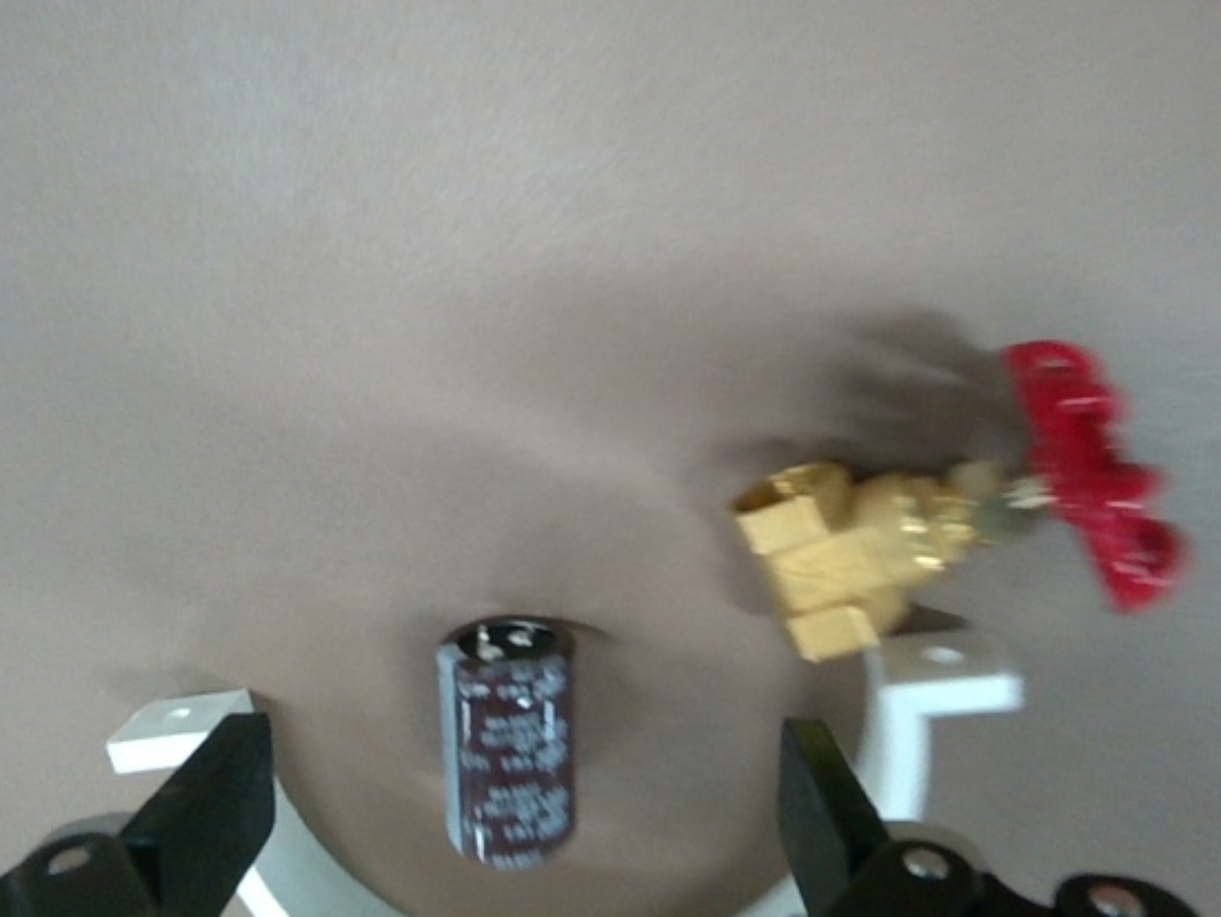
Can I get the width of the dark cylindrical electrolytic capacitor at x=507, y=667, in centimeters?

3 cm

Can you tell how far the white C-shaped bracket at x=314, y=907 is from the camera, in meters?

0.21 m

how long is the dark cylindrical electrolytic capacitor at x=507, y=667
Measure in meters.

0.05 m

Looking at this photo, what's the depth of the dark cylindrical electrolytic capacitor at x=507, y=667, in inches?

7 in

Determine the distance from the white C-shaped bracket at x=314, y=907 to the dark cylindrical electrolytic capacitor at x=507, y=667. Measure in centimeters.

9 cm

